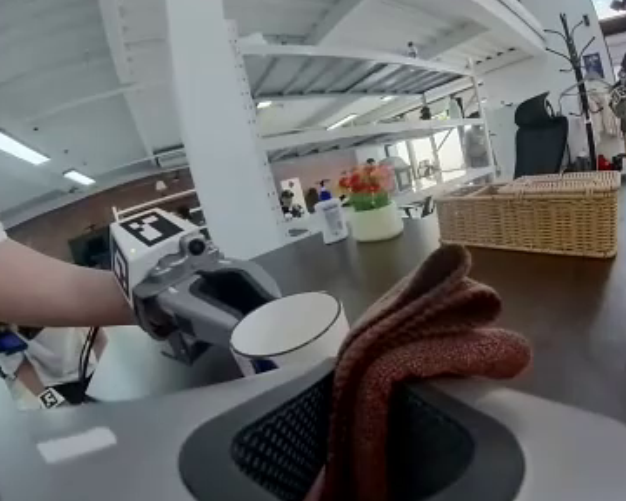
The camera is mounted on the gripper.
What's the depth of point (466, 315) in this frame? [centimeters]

8.1

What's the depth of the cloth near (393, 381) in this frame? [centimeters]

8.3

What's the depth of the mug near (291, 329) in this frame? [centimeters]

17.7

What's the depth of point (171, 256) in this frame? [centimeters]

26.5

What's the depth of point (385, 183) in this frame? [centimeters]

56.4

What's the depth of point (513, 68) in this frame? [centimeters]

339.6

